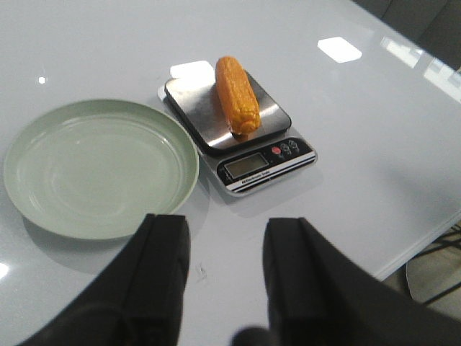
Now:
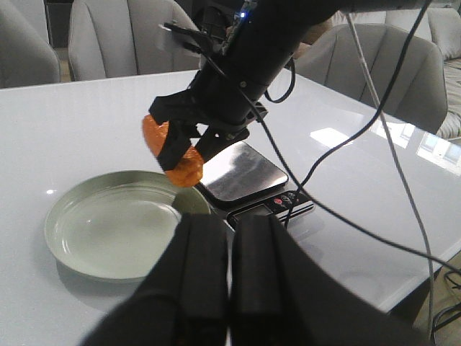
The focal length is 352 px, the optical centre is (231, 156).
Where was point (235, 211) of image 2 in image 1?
[226, 160]
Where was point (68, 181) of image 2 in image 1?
[36, 105]
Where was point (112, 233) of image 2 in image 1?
[87, 178]
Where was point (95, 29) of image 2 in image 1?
out of view
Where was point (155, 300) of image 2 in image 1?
on the gripper
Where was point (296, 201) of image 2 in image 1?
[296, 151]
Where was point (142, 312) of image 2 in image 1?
on the gripper
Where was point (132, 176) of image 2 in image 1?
[111, 105]
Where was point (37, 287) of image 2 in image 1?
[0, 242]
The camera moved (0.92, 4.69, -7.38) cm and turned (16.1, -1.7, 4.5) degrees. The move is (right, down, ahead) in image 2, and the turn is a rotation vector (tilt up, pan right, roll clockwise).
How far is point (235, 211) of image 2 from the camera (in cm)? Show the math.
Same point in image 1: (226, 160)
Lens distortion: small
Without the rotation = (226, 160) rotated by (-16.1, 1.7, -4.5) degrees = (241, 262)
Parallax in y = 262 - 211 = 51 px
Pixels from centre = 262 - 156 = 106 px
Depth = (focal length * move down - pixels from centre * move ahead) / parallax = (352 * 4.69 - 106 * (-7.38)) / 51 = (1650.88 - (-782.28)) / 51 = 2433.16 / 51 = 47.7 cm
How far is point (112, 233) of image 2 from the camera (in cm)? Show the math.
Same point in image 1: (87, 178)
Lens distortion: small
Without the rotation = (87, 178) rotated by (-16.1, 1.7, -4.5) degrees = (97, 293)
Parallax in y = 293 - 233 = 60 px
Pixels from centre = 293 - 156 = 137 px
Depth = (focal length * move down - pixels from centre * move ahead) / parallax = (352 * 4.69 - 137 * (-7.38)) / 60 = (1650.88 - (-1011.06)) / 60 = 2661.94 / 60 = 44.4 cm
